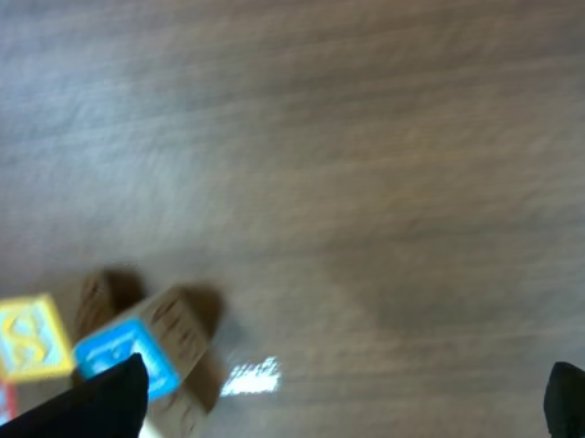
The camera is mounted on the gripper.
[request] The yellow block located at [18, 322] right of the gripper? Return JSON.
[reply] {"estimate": false}
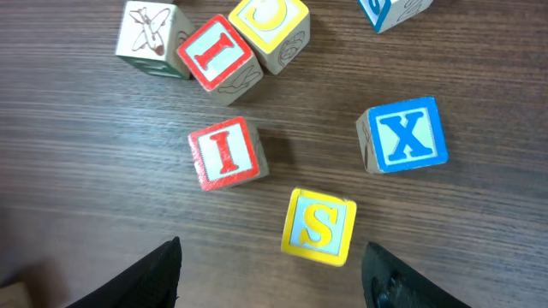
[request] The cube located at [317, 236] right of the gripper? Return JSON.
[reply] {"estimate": true}
